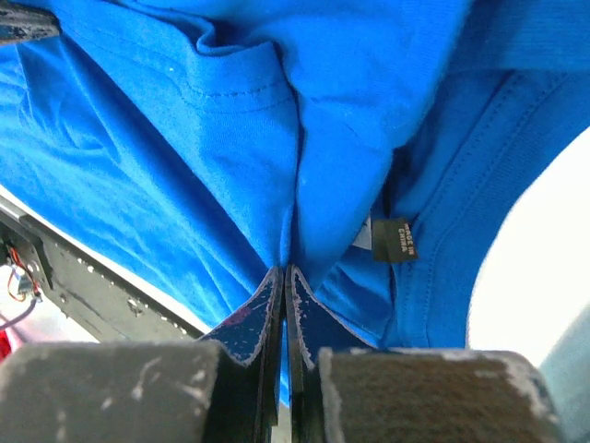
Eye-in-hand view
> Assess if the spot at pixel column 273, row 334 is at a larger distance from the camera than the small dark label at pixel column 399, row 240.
No.
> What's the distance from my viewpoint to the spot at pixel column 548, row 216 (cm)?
10.6 centimetres.
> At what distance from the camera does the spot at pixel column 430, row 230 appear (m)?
0.121 metres.
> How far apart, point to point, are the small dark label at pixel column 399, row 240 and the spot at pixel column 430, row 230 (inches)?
0.4 inches.
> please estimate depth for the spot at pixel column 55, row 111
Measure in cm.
20.0 centimetres.
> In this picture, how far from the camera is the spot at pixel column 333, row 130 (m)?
0.118 metres.
